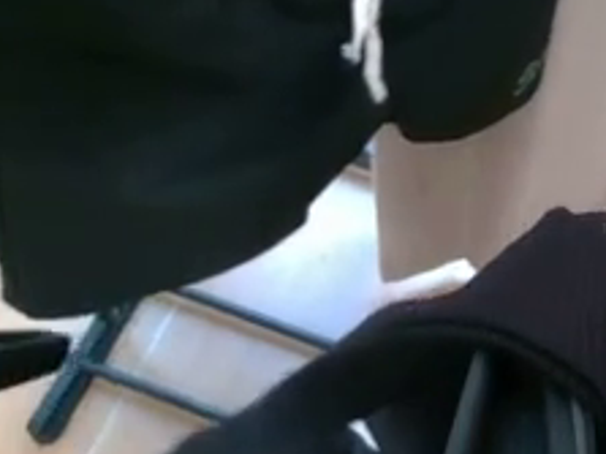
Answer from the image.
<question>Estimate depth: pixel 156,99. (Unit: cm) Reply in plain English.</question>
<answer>The z-distance from the camera to pixel 156,99 is 58.8 cm.</answer>
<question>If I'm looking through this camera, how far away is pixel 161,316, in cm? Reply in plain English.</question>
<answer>The estimated depth of pixel 161,316 from the camera is 148.9 cm.</answer>
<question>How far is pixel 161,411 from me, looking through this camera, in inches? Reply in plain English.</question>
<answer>In this image, the depth of pixel 161,411 is roughly 55.4 in.</answer>
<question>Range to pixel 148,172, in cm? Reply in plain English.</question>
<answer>The camera sees pixel 148,172 at a depth of 62.5 cm.</answer>
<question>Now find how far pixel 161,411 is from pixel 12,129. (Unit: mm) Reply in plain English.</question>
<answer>The vector from pixel 12,129 to pixel 161,411 has a length of 910 mm.</answer>
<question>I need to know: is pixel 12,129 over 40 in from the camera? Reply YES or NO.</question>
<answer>NO</answer>
